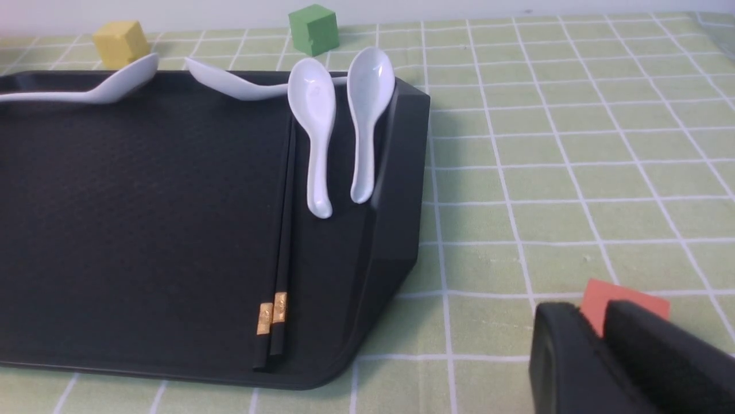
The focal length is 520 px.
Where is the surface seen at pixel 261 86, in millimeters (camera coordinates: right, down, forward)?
(-102, -113, 454)

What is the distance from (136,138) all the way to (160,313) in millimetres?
193

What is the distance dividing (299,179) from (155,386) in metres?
0.169

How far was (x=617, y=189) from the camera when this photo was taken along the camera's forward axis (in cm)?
35.4

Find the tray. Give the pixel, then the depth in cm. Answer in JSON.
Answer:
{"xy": [143, 202], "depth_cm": 37.1}

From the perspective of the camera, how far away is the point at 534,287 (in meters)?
0.299

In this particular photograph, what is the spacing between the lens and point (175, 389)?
266mm

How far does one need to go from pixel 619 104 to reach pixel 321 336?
31.3 cm

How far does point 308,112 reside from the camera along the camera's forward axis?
0.424 m

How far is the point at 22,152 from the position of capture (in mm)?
427

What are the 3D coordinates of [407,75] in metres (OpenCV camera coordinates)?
(0.028, -0.132, 0.488)

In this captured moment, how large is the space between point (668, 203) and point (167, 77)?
1.389 feet

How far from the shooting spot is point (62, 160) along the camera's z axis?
41.5 centimetres

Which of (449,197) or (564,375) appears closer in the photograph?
(564,375)

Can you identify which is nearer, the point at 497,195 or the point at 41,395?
the point at 41,395

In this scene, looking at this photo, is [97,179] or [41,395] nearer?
[41,395]

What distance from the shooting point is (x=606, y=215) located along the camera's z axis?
33.7 cm

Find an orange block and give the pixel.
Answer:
(622,295)

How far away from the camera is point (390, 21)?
0.578 m
